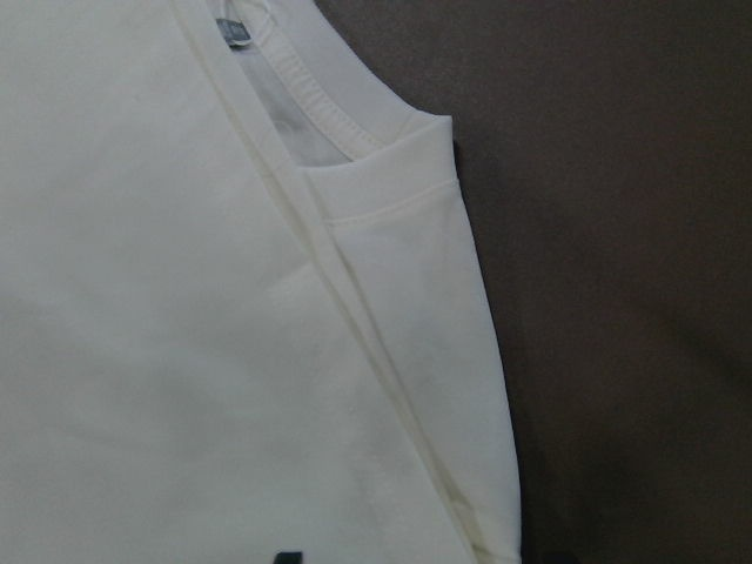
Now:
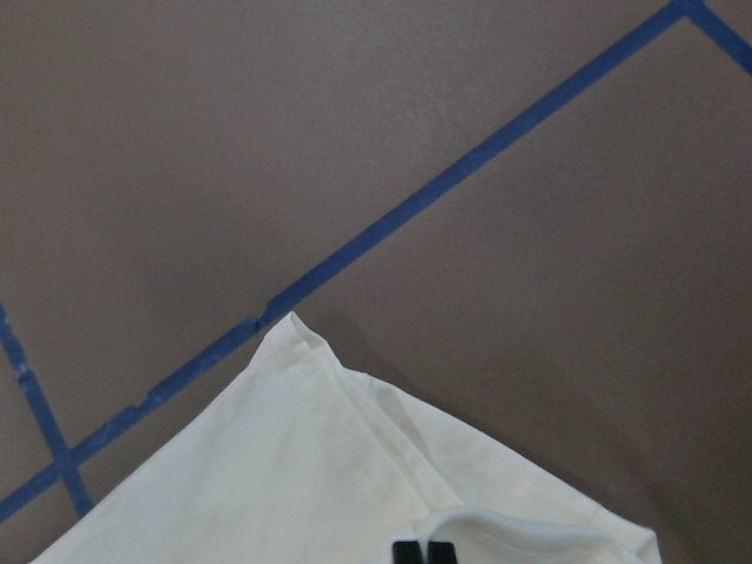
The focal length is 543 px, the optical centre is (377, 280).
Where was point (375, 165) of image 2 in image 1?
out of view
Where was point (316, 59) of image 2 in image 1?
out of view
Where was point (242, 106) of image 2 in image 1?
out of view
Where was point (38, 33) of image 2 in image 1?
out of view
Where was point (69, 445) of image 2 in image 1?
out of view
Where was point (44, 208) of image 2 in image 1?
out of view
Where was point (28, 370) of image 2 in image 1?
out of view
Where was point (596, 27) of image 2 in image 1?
out of view
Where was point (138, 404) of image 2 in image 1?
out of view
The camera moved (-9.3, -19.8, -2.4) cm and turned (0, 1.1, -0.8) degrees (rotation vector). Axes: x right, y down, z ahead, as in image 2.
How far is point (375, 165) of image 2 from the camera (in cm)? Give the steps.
Same point in image 1: out of view, so can't triangulate
Estimated depth ≈ 28.5 cm
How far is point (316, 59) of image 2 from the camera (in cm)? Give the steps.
Same point in image 1: out of view, so can't triangulate
Estimated depth ≈ 30.6 cm
